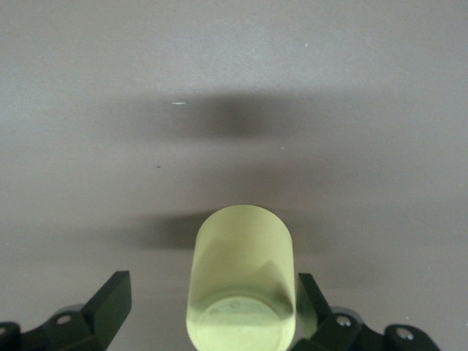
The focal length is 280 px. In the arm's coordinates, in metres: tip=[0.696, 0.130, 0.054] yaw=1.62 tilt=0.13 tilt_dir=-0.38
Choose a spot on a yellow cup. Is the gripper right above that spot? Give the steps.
Yellow cup: pixel (241, 308)
Spot straight below the gripper: (217, 279)
Offset right in the image ≈ 0.015 m
Offset up in the image ≈ 0.003 m
Image right, in the arm's axes = (cos(yaw), sin(yaw)) = (cos(1.62), sin(1.62)) = (-0.049, 0.999)
Image up, in the arm's axes = (-sin(yaw), cos(yaw)) = (-0.999, -0.049)
Move = offset right × image right + offset up × image up = 0.015 × (-0.049, 0.999) + 0.003 × (-0.999, -0.049) = (-0.004, 0.015) m
Target = tip + move = (0.696, 0.130) + (-0.004, 0.015) = (0.692, 0.145) m
Length of the move = √((-0.004)² + 0.015²) = 0.016 m
Lined up (within 0.02 m)? 0.016 < 0.02, so yes
